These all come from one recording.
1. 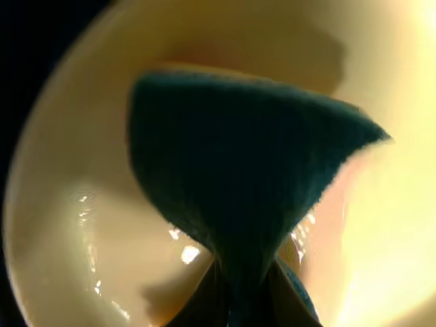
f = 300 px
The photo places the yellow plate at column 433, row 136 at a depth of eleven centimetres.
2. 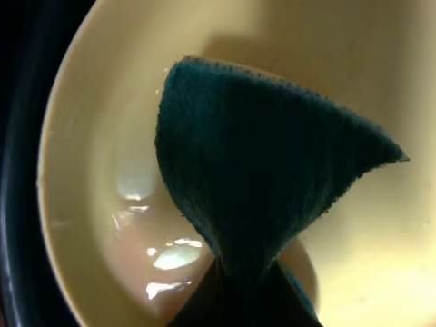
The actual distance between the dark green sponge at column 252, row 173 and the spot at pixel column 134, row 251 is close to six centimetres.
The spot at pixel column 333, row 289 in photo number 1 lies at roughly twelve centimetres from the camera.
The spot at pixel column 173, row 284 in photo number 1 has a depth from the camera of eleven centimetres.
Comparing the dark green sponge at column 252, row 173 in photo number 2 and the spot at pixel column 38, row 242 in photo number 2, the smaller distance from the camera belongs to the dark green sponge at column 252, row 173 in photo number 2.
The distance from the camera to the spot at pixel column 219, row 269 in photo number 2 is eight centimetres.
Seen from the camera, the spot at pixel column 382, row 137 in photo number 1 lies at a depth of ten centimetres.
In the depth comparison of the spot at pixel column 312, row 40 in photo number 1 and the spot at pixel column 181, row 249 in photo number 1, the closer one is the spot at pixel column 312, row 40 in photo number 1.
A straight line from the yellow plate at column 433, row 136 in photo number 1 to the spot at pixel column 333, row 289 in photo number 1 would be seven centimetres long.
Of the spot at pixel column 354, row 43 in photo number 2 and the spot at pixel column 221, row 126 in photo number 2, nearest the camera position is the spot at pixel column 221, row 126 in photo number 2.
